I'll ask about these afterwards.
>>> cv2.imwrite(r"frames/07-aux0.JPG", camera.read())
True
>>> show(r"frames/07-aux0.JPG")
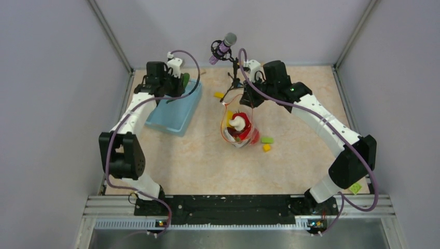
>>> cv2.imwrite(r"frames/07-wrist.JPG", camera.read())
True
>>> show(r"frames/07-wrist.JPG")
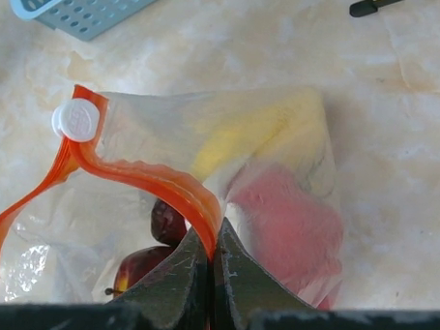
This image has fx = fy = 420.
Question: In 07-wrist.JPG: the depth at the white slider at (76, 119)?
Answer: 14.1 centimeters

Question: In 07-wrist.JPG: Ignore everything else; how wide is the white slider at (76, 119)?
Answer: 1.5 centimeters

